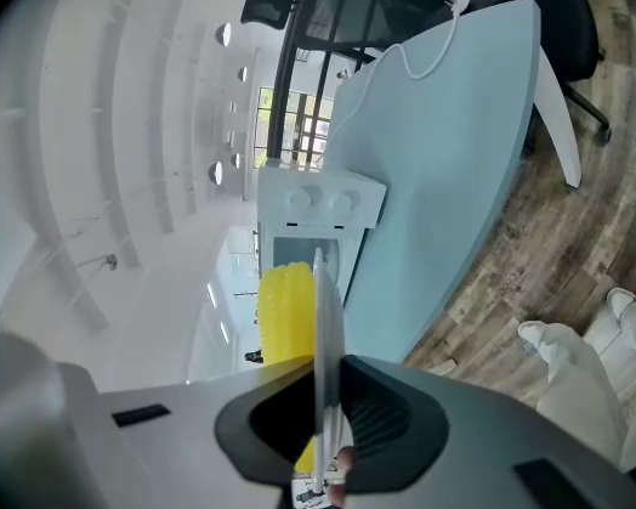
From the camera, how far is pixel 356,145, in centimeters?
I'd say 47.3 cm.

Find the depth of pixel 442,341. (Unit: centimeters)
About 91.1 cm.

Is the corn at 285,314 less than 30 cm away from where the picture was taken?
yes

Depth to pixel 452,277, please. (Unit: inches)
8.3 in from the camera.

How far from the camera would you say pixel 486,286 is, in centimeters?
Its depth is about 68.7 cm.

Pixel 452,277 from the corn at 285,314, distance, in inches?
That's roughly 9.0 in.

